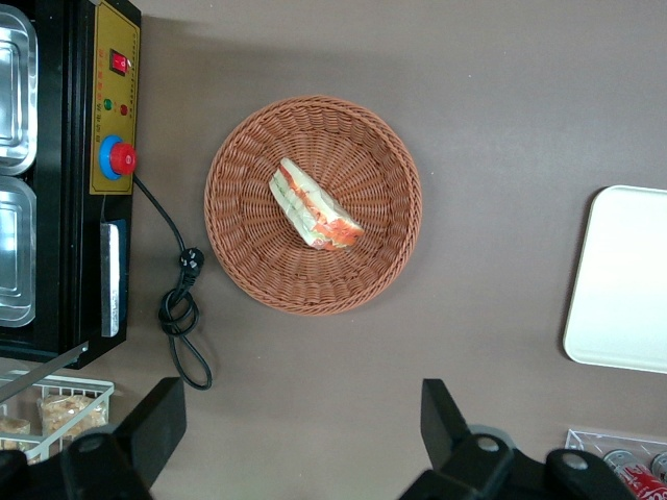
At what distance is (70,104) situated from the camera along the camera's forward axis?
46.1 centimetres

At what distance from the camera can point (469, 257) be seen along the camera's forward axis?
1.950 ft

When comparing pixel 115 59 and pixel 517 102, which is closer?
pixel 115 59

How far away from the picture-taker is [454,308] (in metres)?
0.607

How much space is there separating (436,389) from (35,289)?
1.742 ft

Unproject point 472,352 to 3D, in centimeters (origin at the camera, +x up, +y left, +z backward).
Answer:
(-14.8, -20.8, -61.5)

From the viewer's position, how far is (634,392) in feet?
2.004

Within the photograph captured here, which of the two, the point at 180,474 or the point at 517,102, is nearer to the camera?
the point at 517,102

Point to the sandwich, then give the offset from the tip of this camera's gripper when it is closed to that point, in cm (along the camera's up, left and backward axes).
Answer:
(313, 205), offset (11.2, 1.6, -32.2)

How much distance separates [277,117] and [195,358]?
390 millimetres

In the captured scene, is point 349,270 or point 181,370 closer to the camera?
point 349,270

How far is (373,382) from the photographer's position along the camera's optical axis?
2.068ft

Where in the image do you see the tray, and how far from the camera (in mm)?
[623, 279], 584 mm

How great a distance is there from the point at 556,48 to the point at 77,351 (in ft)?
2.451

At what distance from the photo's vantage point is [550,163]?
0.569m

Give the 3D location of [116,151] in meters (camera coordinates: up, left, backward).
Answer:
(0.133, 0.283, -0.516)

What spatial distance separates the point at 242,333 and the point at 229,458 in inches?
8.56

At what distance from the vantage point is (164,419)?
0.131 metres

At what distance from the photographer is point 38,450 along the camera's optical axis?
0.489 meters
